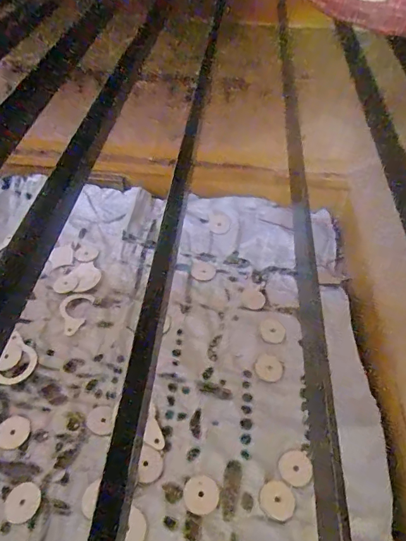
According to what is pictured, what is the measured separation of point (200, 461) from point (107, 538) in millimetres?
100

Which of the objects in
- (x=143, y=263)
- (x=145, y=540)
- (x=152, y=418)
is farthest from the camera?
(x=143, y=263)

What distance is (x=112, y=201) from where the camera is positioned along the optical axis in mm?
604

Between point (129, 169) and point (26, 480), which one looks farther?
point (129, 169)

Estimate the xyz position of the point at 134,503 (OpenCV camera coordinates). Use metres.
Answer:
(-0.062, 0.210, 0.362)

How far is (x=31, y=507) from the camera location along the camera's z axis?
0.352 metres

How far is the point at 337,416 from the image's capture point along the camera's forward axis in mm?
409

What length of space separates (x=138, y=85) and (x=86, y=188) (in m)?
0.165

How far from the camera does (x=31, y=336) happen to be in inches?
18.10

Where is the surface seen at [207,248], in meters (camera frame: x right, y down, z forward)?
(0.007, -0.031, 0.576)

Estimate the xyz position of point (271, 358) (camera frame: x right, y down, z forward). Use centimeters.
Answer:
(7.9, 10.1, 46.2)

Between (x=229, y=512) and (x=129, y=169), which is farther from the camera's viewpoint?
(x=129, y=169)

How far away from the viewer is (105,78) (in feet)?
1.725

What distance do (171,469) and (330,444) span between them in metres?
0.157

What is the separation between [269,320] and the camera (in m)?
0.493

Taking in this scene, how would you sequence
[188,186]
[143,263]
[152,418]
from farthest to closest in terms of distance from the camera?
1. [188,186]
2. [143,263]
3. [152,418]

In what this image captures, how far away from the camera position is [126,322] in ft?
1.587

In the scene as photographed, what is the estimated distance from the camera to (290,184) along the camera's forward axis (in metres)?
0.580

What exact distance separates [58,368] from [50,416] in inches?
2.05

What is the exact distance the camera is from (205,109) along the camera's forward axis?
56.0cm

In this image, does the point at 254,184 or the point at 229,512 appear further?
the point at 254,184

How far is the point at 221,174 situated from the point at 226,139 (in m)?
0.048

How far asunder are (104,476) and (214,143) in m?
0.441
